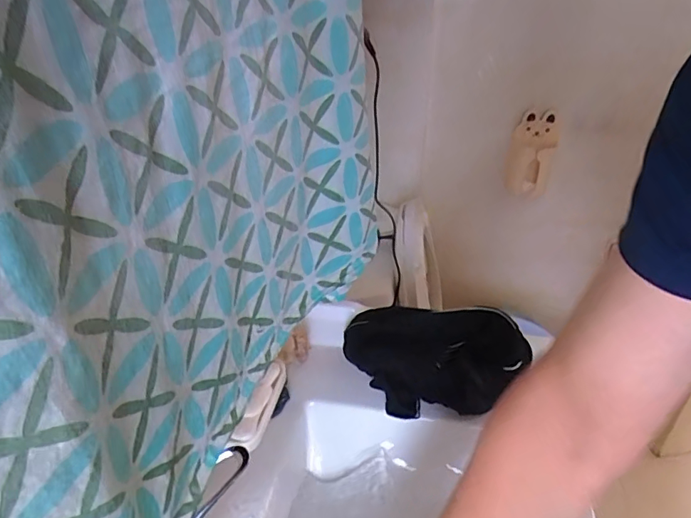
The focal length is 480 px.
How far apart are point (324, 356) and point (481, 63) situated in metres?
1.168

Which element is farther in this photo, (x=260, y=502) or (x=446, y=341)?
(x=446, y=341)

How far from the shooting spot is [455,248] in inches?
61.99

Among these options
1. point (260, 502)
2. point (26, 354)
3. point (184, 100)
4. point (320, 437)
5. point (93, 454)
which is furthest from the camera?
point (320, 437)

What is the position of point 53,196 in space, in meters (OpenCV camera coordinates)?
(-0.093, -0.020, 0.153)

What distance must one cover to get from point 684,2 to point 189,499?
6.014 ft

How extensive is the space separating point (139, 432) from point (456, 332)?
0.537 metres

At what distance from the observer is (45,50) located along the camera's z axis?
0.479 feet

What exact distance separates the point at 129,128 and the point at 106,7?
0.137 feet

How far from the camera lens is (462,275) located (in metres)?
1.583

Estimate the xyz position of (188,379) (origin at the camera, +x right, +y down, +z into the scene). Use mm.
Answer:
(-85, 65, 262)

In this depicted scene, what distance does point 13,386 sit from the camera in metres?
0.144

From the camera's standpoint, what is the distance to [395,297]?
1.090 m

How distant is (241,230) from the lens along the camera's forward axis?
11.64 inches

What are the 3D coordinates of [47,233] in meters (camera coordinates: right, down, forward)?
(-0.093, -0.008, 0.150)

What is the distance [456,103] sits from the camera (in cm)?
147.9

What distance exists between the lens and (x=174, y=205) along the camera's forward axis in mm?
225

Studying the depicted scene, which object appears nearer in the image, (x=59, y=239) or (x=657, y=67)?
(x=59, y=239)

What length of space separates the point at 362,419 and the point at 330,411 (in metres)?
0.046

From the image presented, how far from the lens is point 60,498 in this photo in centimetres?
16.8

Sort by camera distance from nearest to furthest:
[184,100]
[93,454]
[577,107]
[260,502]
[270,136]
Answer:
[93,454] < [184,100] < [270,136] < [260,502] < [577,107]

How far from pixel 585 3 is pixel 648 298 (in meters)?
1.524

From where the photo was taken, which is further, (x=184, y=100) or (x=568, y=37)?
(x=568, y=37)
